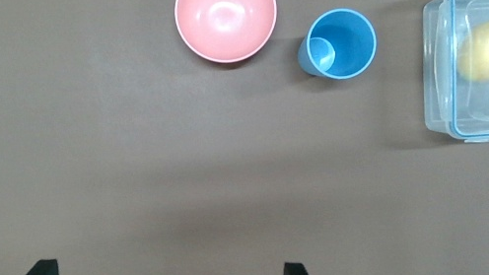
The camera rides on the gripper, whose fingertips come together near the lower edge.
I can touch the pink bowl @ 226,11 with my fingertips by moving 5.3 centimetres to the right, 18.6 centimetres up and 40.6 centimetres forward.
